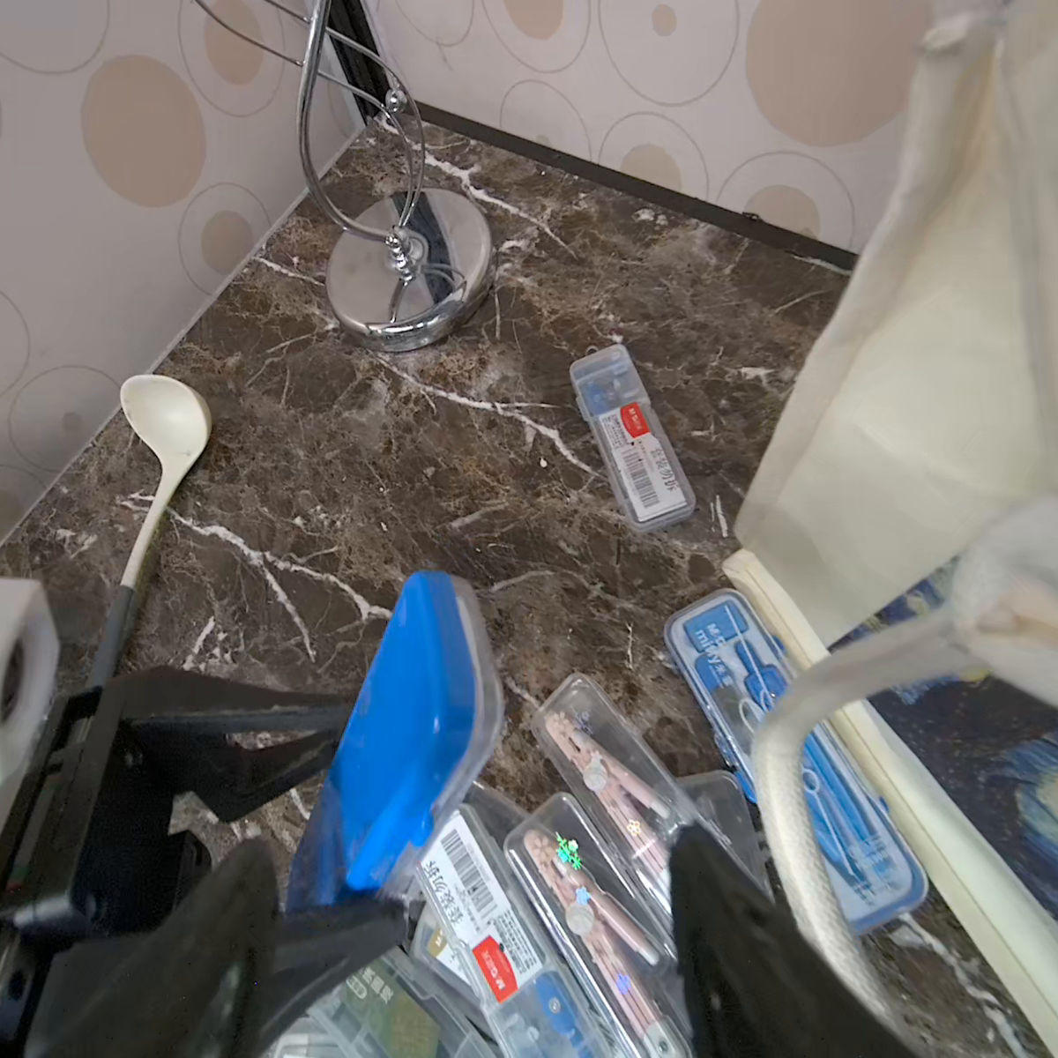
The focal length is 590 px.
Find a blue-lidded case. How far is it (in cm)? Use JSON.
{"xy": [422, 733], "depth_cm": 13.0}
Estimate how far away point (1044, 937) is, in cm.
24.7
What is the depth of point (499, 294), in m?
0.474
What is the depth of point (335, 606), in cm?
41.1
